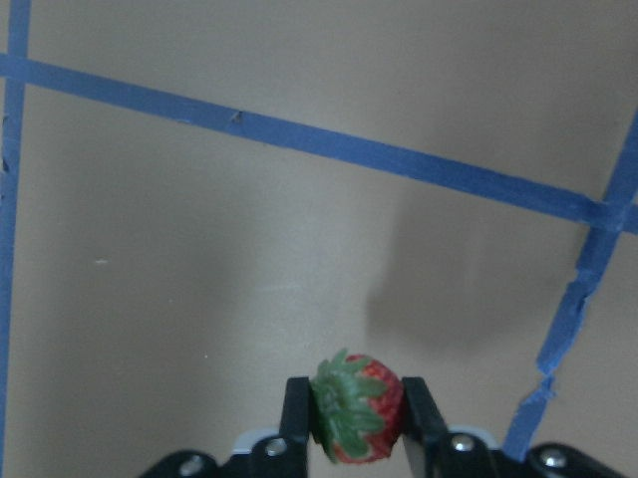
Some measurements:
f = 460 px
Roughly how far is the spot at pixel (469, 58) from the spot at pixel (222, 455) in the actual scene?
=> 195 mm
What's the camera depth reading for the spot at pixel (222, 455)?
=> 213 mm
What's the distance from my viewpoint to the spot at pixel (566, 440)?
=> 177 mm
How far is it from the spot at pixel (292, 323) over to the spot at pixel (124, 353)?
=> 83 mm
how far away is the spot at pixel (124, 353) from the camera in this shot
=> 212 mm
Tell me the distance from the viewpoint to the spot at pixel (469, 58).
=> 156 mm
